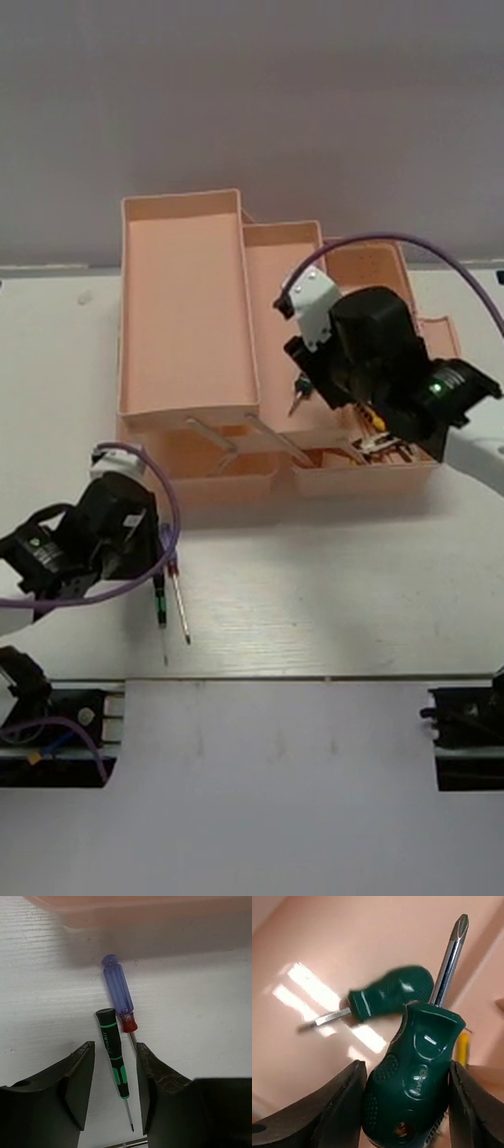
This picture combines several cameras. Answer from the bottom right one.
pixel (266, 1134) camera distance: 3 inches
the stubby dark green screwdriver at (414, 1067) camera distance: 5 inches
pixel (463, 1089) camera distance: 4 inches
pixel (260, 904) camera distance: 6 inches
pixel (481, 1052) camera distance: 16 inches
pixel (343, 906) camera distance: 10 inches
